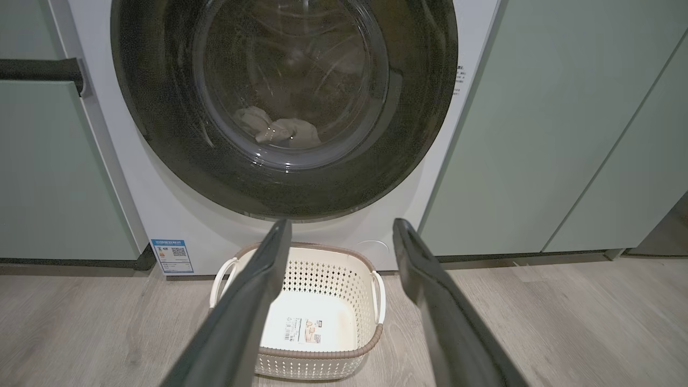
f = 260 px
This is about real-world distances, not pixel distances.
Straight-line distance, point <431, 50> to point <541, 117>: 28.7 centimeters.
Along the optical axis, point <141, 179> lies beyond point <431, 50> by 9.2 centimeters.
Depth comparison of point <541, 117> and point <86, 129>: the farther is point <541, 117>.
